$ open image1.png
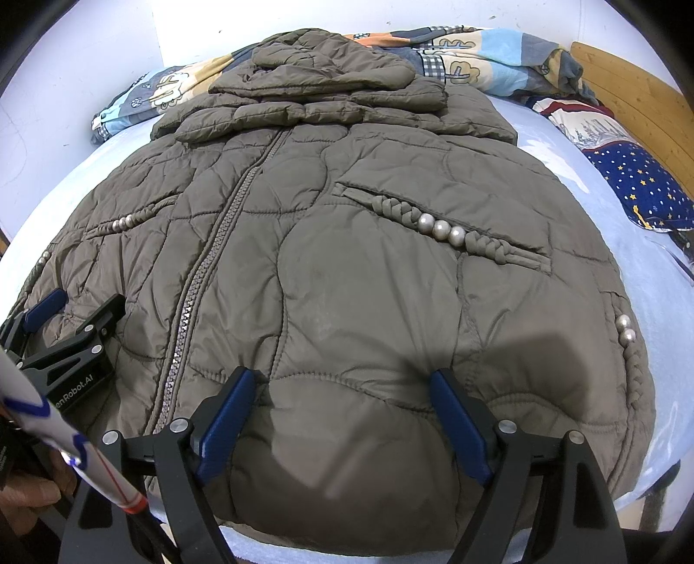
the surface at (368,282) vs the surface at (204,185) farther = surface at (204,185)
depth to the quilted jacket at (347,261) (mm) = 125
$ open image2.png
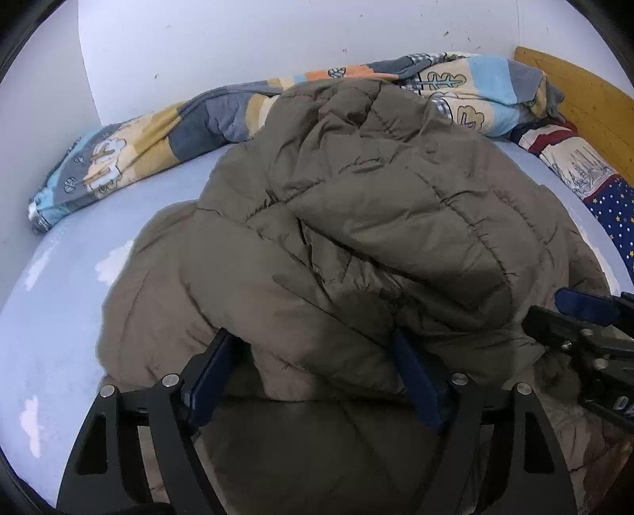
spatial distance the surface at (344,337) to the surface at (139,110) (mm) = 1152
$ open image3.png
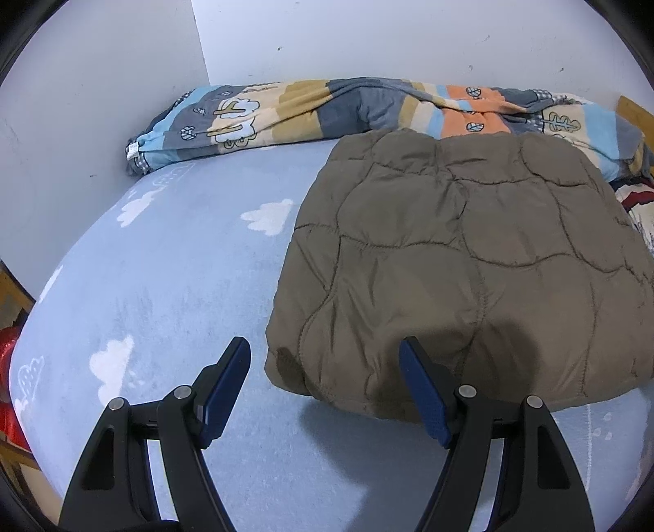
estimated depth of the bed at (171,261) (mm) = 301
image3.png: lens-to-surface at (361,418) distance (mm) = 163
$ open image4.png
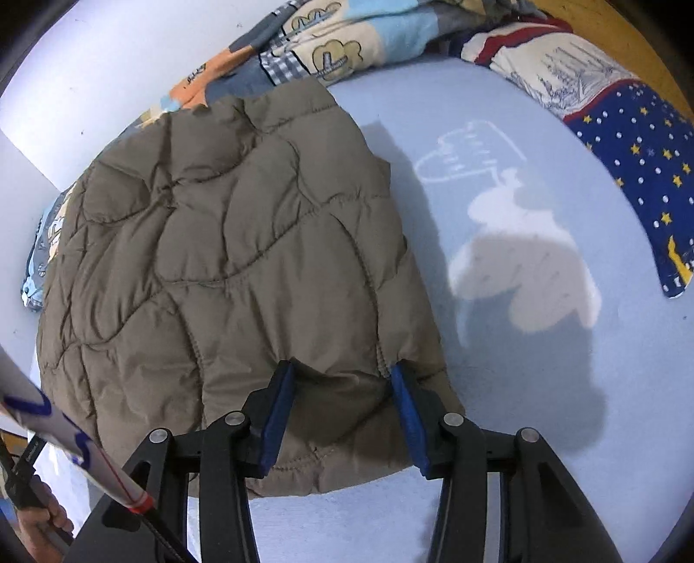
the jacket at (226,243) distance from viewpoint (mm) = 127
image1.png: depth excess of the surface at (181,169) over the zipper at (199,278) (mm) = 61
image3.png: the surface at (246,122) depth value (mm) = 492
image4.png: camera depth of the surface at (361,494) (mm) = 125
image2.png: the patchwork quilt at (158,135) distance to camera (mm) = 386
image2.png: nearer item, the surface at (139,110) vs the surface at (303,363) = surface at (303,363)
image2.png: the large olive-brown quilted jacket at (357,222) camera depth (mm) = 99
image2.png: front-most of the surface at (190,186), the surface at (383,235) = surface at (383,235)
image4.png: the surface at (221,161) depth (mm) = 152
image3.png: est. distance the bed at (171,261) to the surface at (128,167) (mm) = 566
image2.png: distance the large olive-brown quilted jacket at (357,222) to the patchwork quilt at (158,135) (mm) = 523
